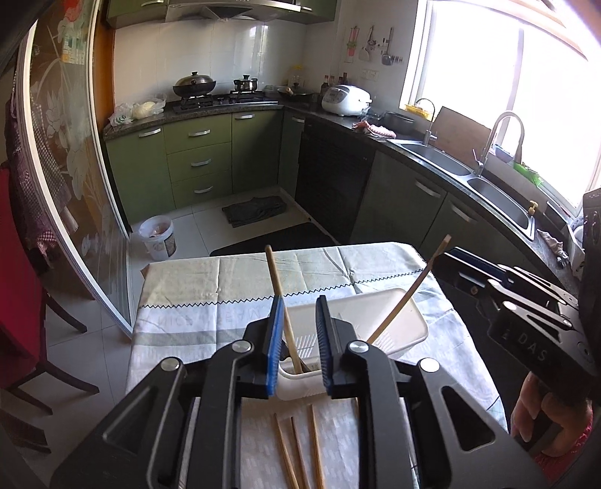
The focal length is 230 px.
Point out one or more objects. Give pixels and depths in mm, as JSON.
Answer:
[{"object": "cloth-covered table", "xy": [210, 278], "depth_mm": 394}, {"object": "white tray", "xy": [409, 319], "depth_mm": 195}]

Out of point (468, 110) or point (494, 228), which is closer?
point (494, 228)

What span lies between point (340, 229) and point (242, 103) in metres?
1.094

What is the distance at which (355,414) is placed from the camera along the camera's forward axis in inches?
9.72

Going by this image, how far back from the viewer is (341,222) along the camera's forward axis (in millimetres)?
1389

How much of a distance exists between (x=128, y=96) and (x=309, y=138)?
4.882 ft

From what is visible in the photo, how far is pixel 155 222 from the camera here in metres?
1.299

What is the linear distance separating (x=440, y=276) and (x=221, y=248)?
1.436 m

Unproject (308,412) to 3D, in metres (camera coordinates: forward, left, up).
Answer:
(0.248, -0.014, -0.217)

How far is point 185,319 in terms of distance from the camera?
0.325 meters

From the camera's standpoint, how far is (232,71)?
4.881 feet

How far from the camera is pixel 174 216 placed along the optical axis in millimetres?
1576

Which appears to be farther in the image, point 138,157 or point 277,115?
point 277,115

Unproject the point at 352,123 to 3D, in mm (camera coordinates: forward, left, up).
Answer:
(1151, -304, 691)

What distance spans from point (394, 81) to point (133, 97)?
194.4 centimetres

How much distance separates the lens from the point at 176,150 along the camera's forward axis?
1.263 m

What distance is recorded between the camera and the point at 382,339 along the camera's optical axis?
0.177 m

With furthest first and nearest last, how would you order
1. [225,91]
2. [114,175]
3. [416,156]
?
1. [225,91]
2. [114,175]
3. [416,156]
